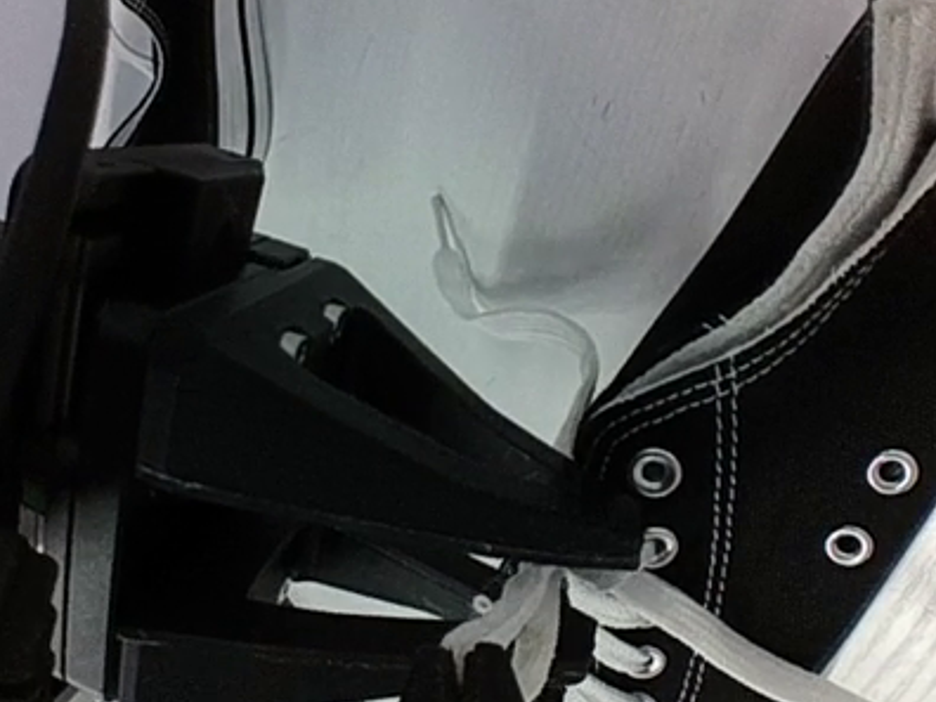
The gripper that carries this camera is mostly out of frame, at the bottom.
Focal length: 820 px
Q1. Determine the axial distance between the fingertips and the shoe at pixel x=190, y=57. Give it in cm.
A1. about 27.1 cm

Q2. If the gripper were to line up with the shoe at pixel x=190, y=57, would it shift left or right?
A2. left

